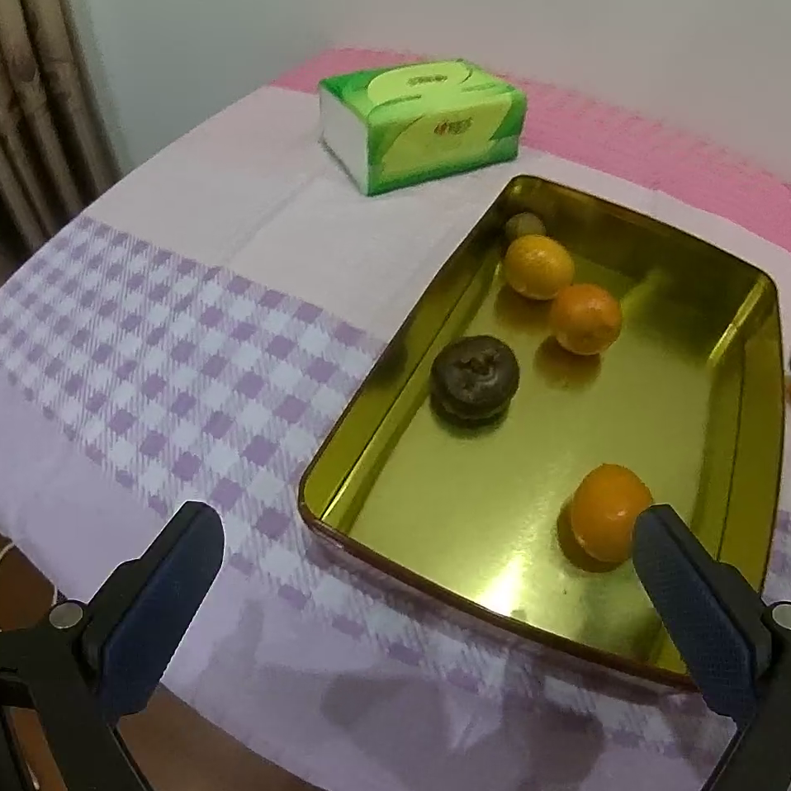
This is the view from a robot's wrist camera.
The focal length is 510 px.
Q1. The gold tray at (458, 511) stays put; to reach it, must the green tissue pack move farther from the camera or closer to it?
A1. closer

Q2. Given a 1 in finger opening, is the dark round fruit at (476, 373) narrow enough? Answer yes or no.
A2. no

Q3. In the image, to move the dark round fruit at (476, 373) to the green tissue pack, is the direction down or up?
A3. up

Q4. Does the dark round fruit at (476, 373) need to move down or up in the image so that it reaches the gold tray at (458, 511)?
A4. down

